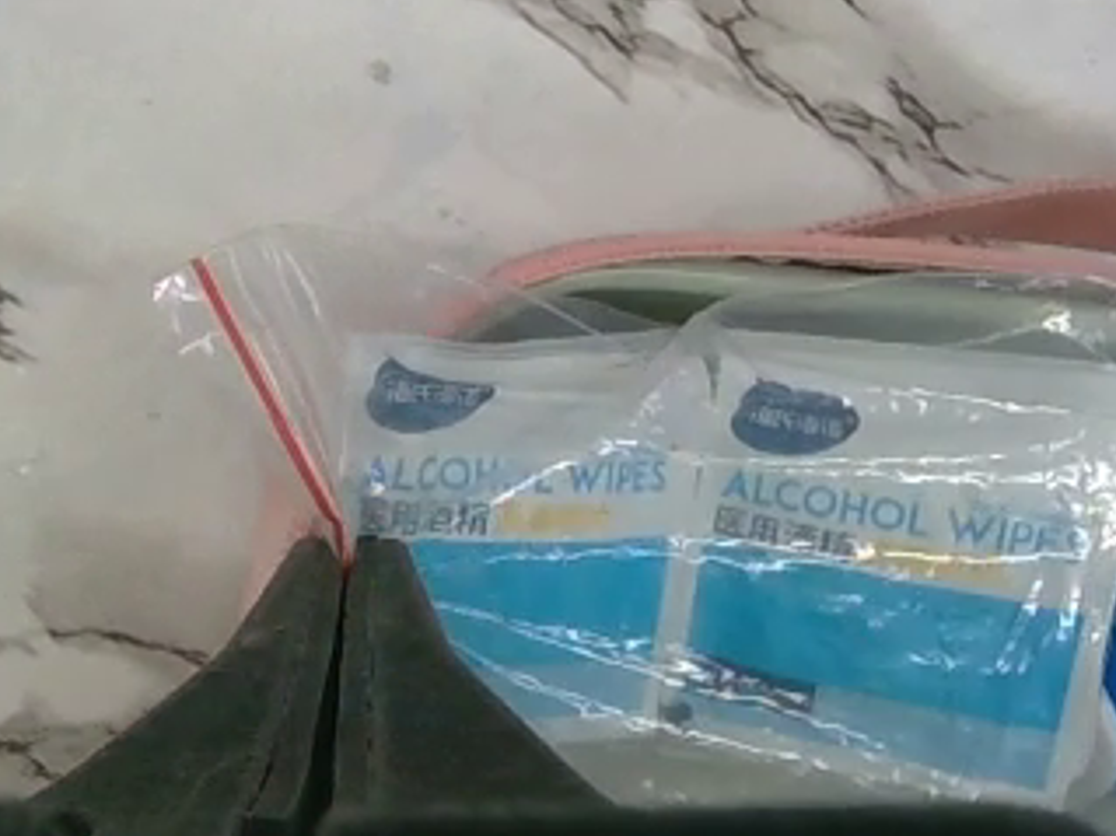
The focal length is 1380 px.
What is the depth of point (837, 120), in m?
0.27
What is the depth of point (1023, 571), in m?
0.17
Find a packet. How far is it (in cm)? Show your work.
Position in the image: (907, 533)
Endpoints: (691, 537), (1115, 587)
Size in pixels = √((1115 - 691)² + (587 - 537)²) = 427 px
Actual size ≈ 5.3 cm
Depth = focal length · actual size / size in pixels = 1380 · 5.3 / 427 = 17.1 cm
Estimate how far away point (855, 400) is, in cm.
17.8
